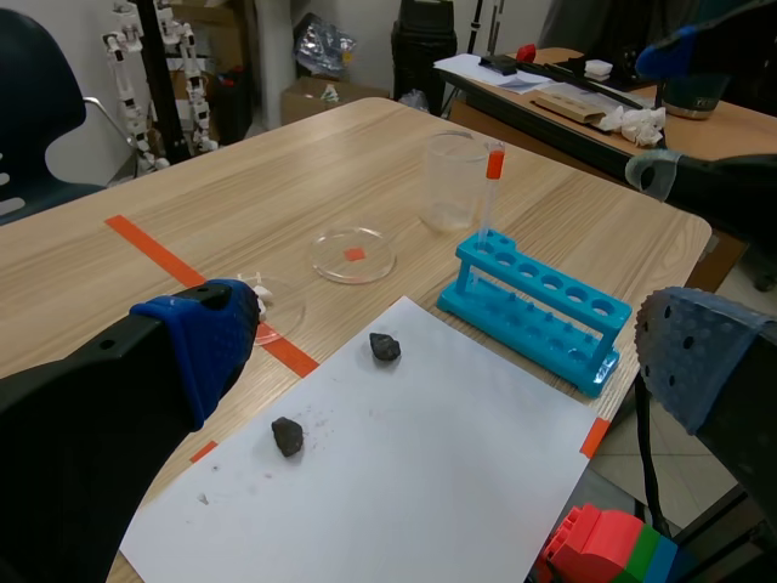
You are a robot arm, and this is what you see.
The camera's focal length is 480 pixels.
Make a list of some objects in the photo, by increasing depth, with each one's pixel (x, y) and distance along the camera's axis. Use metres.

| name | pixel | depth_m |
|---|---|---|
| colorful toy block | [591, 544] | 0.300 |
| dark rock | [288, 434] | 0.328 |
| white paper sheet | [415, 452] | 0.344 |
| test tube | [497, 150] | 0.371 |
| dark rock | [384, 347] | 0.395 |
| blue test tube rack | [572, 354] | 0.409 |
| clear petri dish | [287, 309] | 0.443 |
| clear plastic beaker | [457, 160] | 0.501 |
| clear petri dish | [353, 255] | 0.511 |
| crumpled white tissue | [644, 126] | 0.830 |
| dark blue chair | [41, 101] | 0.916 |
| white paper sheet | [468, 66] | 1.118 |
| white robot figure | [126, 40] | 1.528 |
| cardboard box | [217, 30] | 2.150 |
| cardboard box | [301, 100] | 2.209 |

